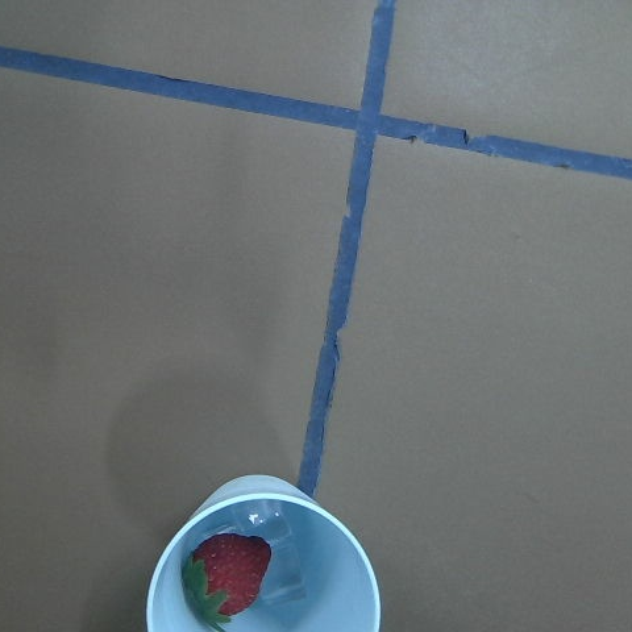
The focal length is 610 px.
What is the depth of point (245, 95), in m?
0.294
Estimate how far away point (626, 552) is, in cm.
29.1
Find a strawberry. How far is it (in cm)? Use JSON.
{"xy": [224, 572], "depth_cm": 25.6}
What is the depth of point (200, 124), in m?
0.293
